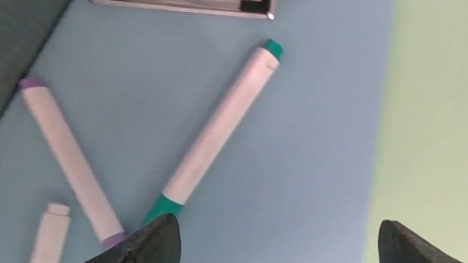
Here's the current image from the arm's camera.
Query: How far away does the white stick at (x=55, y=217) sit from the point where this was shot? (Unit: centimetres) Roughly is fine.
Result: 23
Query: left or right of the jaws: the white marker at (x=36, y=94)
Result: left
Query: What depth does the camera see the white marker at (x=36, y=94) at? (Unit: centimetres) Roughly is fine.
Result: 24
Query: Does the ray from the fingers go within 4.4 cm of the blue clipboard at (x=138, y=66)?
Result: No.
